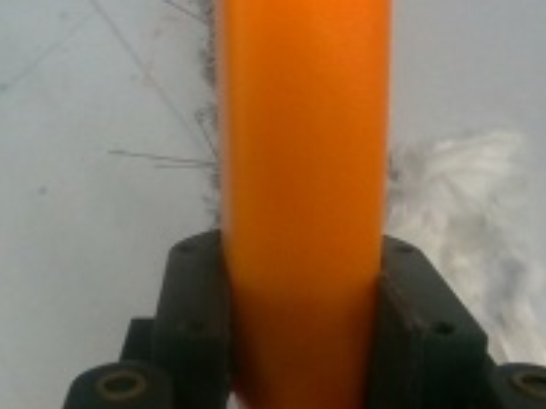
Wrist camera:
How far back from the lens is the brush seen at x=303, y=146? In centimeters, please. I'd estimate 8.4 cm.
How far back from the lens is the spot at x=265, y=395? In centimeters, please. I'd estimate 9.1 cm.
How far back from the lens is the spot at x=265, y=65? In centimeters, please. I'd estimate 8.3 cm.
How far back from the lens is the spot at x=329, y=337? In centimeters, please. I'd estimate 8.8 cm.
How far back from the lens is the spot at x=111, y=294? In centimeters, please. I'd estimate 19.2 cm.
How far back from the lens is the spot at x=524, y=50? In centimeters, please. I'd estimate 17.9 cm.
